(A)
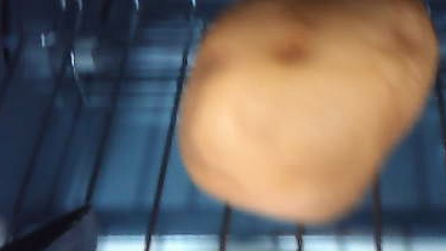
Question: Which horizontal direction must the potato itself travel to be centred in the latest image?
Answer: Left

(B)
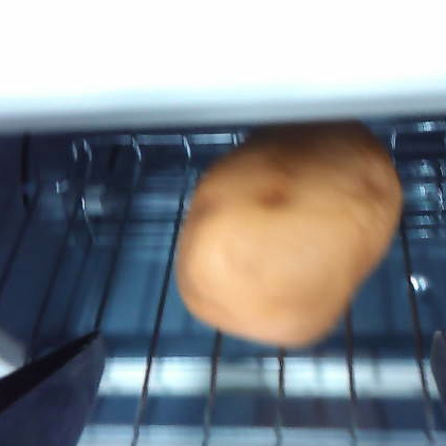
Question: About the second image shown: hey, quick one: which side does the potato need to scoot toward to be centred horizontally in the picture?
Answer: Left

